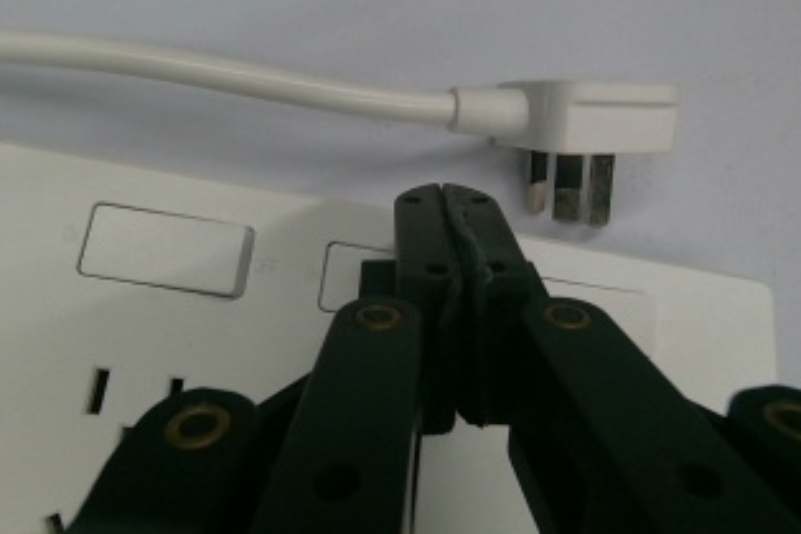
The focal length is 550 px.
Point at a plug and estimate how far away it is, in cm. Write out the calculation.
Position in the image: (598, 120)
Edge pixels: (561, 218), (567, 81)
Apparent size = √((567 - 561)² + (218 - 81)²) = 137 px
Actual size ≈ 3.3 cm
Distance from the camera = focal length · actual size / apparent size = 550 · 3.3 / 137 = 13.2 cm
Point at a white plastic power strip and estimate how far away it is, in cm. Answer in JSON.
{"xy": [62, 268], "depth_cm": 9.9}
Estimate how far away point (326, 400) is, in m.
0.059
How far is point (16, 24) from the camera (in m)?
0.132
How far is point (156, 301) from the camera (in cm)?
10.1
